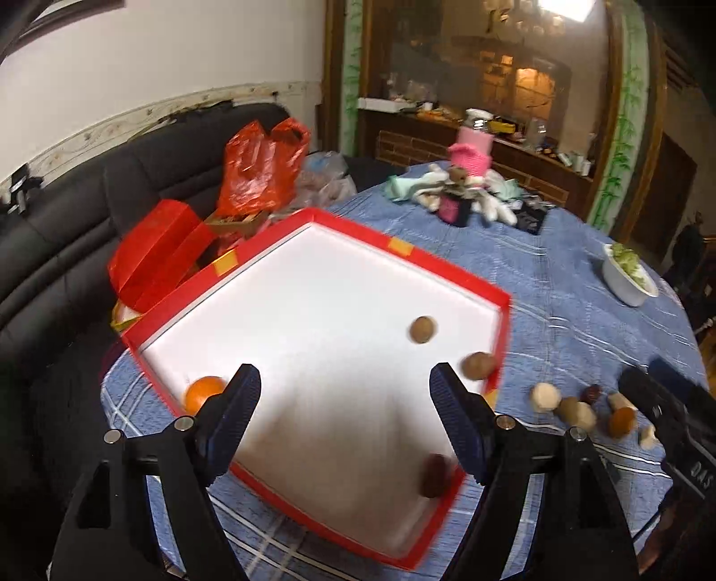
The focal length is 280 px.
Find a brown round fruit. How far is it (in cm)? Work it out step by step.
Location: (424, 327)
Opposite edges: (412, 339), (433, 319)
Span in pixels = sqrt((433 - 412)**2 + (339 - 319)**2) = 29 px
True span ~ 2.4 cm
Depth = focal length * true span / span in pixels = 280 * 2.4 / 29 = 23.2 cm
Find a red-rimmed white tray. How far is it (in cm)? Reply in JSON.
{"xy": [319, 301], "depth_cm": 25.6}
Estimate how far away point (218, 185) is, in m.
1.006
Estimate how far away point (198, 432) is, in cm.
6.6
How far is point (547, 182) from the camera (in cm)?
90.5
